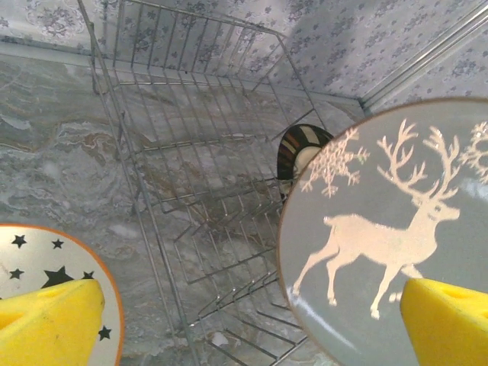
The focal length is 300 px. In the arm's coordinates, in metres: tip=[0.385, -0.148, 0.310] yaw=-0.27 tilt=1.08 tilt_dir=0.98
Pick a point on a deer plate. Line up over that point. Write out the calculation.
Deer plate: pixel (380, 236)
Spot straight below the gripper: (111, 341)
Gap right in the picture ≈ 0.132 m
Gap up in the picture ≈ 0.059 m
Picture right, in the arm's axes = (cos(yaw), sin(yaw)) = (cos(-0.27), sin(-0.27)) = (0.964, -0.267)
Picture up, in the arm's axes = (-sin(yaw), cos(yaw)) = (0.267, 0.964)
Move = gap right × picture right + gap up × picture up = 0.132 × (0.964, -0.267) + 0.059 × (0.267, 0.964) = (0.143, 0.022) m
Target = tip + move = (0.385, -0.148) + (0.143, 0.022) = (0.528, -0.126) m
Distance to move = √(0.143² + 0.022²) = 0.145 m
Lined up to begin with (within 0.02 m)? 0.145 ≥ 0.02, so no
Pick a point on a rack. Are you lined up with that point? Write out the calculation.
Rack: pixel (191, 136)
Spot straight below the gripper: (111, 341)
Gap right in the picture ≈ 0.055 m
Gap up in the picture ≈ 0.290 m
Picture right, in the arm's axes = (cos(yaw), sin(yaw)) = (cos(-0.27), sin(-0.27)) = (0.964, -0.267)
Picture up, in the arm's axes = (-sin(yaw), cos(yaw)) = (0.267, 0.964)
Move = gap right × picture right + gap up × picture up = 0.055 × (0.964, -0.267) + 0.290 × (0.267, 0.964) = (0.130, 0.265) m
Target = tip + move = (0.385, -0.148) + (0.130, 0.265) = (0.515, 0.117) m
Distance to move = √(0.130² + 0.265²) = 0.295 m
Lined up (within 0.02 m)? 0.295 ≥ 0.02, so no
